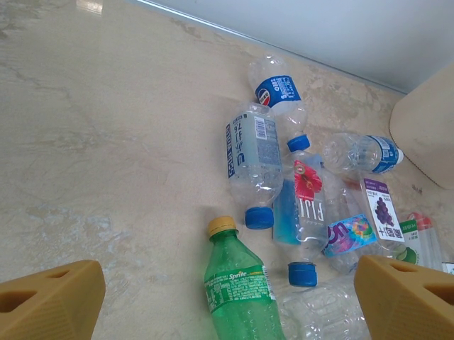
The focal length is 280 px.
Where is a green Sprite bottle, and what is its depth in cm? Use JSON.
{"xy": [237, 290], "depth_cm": 24.2}
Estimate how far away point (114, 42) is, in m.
0.376
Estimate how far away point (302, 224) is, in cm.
30.8
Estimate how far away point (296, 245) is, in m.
0.307
